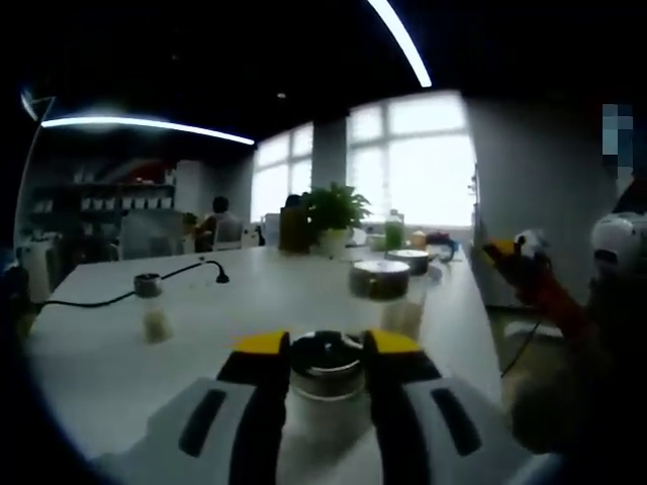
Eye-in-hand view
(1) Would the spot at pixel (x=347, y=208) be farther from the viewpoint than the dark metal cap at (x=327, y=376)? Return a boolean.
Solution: True
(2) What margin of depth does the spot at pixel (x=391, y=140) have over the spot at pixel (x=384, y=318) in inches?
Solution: 91.1 inches
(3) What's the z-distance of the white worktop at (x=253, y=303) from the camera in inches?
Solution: 15.2 inches
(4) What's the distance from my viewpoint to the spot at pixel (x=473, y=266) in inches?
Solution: 77.0 inches
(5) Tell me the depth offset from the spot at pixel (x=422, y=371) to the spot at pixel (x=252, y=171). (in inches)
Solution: 166.5 inches
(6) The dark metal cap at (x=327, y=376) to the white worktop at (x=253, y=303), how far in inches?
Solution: 13.2 inches
